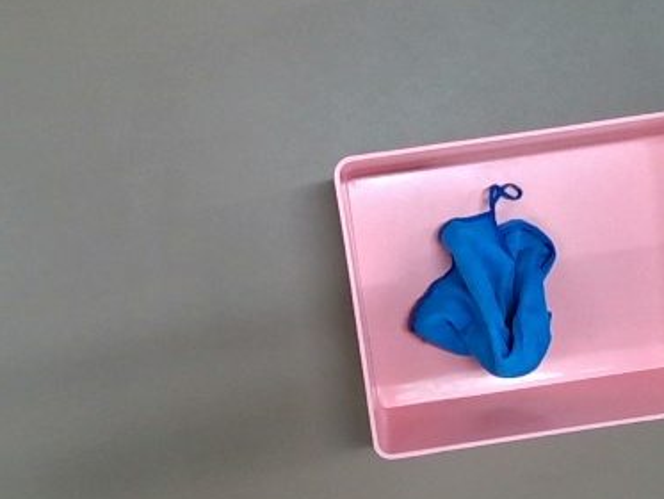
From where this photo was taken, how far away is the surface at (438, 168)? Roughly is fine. 0.62 m
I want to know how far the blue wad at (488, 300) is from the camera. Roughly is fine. 0.57 m
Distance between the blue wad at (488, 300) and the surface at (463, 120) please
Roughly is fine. 0.16 m
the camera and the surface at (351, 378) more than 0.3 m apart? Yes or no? Yes
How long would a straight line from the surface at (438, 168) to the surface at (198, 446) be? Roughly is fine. 0.34 m
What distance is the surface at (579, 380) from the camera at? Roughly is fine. 0.63 m
